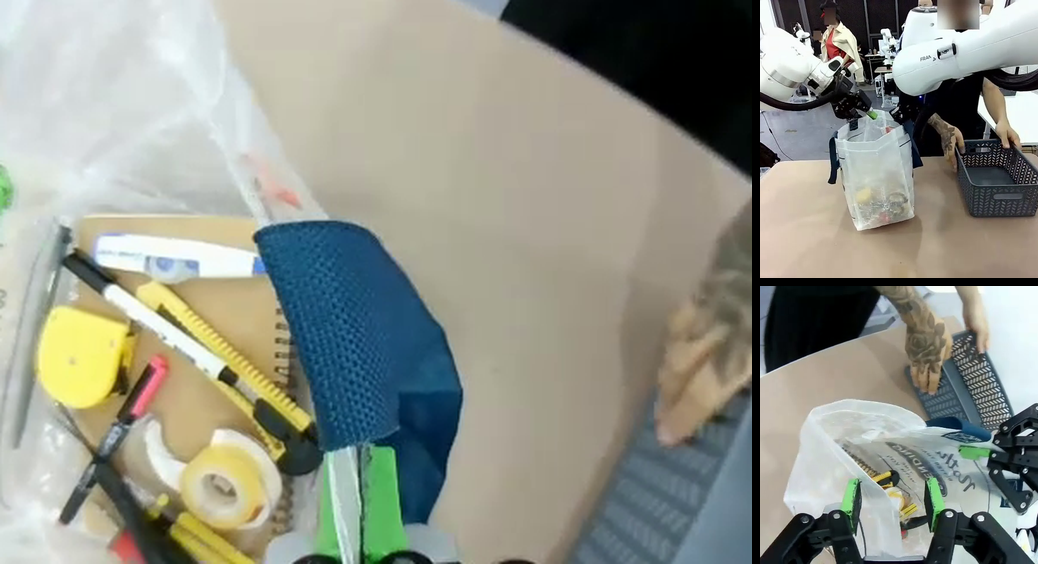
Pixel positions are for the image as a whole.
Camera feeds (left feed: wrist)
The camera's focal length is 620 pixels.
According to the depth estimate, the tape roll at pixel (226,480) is 0.359 m from the camera.
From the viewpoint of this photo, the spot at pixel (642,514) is 0.326 m away.
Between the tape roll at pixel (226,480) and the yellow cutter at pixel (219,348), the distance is 0.083 m.
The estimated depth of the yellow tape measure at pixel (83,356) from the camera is 0.340 m.
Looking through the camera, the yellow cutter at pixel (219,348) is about 0.352 m away.
